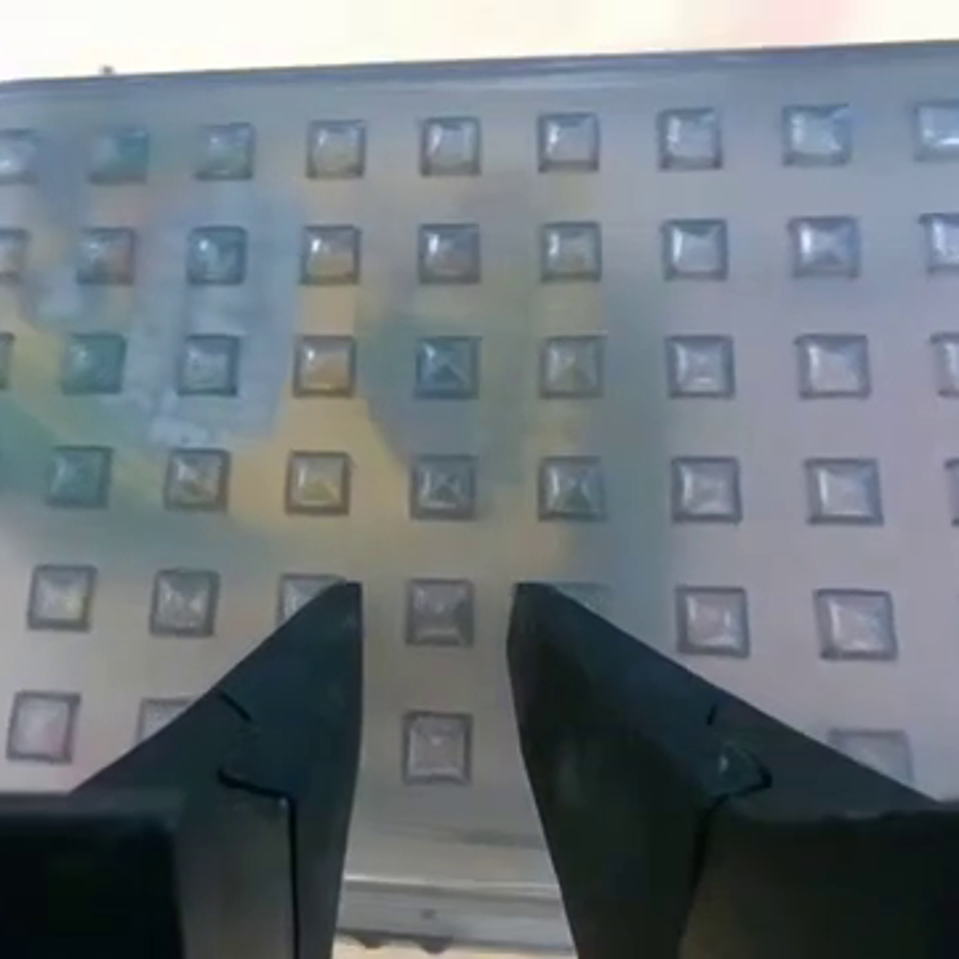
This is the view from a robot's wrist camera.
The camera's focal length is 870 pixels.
Q: Do you need to move left to be aligned with the grey dotted lid at (696, 347)?
A: Yes
B: No
A: B
Q: To aim at the grey dotted lid at (696, 347), must I shift up or down in what my camera sees?
A: up
B: down
A: A
